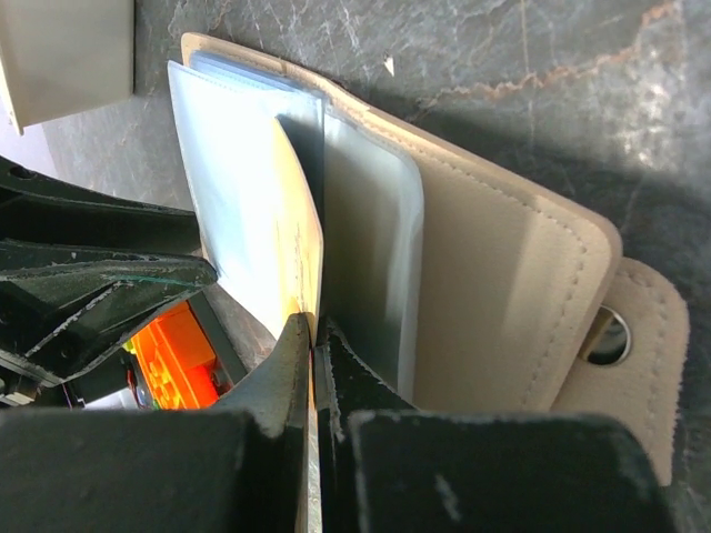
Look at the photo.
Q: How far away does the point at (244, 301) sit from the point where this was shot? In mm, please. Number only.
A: 186
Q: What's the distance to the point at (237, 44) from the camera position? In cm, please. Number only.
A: 15.1
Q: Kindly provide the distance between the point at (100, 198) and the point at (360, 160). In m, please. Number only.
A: 0.134
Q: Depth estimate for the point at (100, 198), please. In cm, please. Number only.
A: 19.3
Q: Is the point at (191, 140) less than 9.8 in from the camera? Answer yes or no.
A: yes
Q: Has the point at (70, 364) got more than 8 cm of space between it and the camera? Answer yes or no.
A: yes
